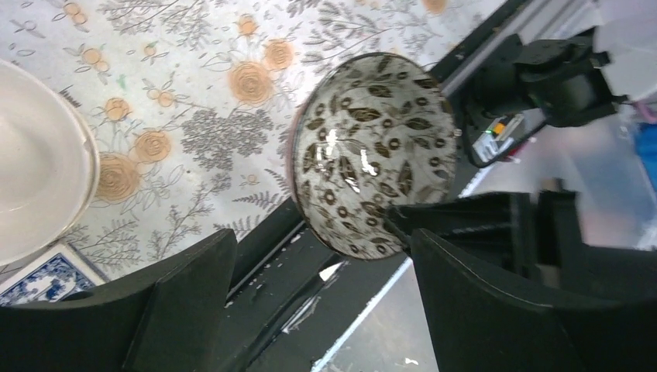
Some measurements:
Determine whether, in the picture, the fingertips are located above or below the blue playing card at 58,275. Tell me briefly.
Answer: In the picture, the fingertips are above the blue playing card at 58,275.
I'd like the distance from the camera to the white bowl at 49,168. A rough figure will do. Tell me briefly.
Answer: About 26 cm from the camera.
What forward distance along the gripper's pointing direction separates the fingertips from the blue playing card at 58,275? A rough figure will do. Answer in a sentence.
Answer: That'd be 3 cm.
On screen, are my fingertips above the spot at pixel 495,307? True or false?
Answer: True.
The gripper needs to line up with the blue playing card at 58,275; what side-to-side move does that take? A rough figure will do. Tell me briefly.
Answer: Something like 20 cm to the left.
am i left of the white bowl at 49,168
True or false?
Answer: false
